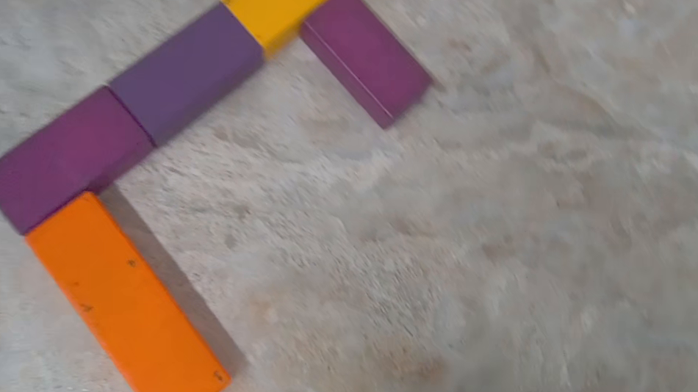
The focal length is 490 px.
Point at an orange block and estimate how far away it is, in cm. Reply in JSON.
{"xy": [163, 358], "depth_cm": 18.9}
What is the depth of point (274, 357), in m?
0.21
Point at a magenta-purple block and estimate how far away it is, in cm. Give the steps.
Pixel: (359, 49)
Opposite edges: (320, 6), (409, 106)
Apparent size = sqrt((409 - 320)^2 + (106 - 6)^2) = 134 px
Physical size ≈ 6.3 cm
Distance from the camera = focal length * physical size / apparent size = 490 * 6.3 / 134 = 23.0 cm
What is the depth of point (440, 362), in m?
0.22
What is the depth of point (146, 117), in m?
0.21
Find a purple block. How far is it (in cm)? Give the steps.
Pixel: (90, 144)
Opposite edges: (41, 128), (85, 191)
Apparent size = sqrt((85 - 41)^2 + (191 - 128)^2) = 77 px
Physical size ≈ 3.0 cm
Distance from the camera = focal length * physical size / apparent size = 490 * 3.0 / 77 = 19.1 cm
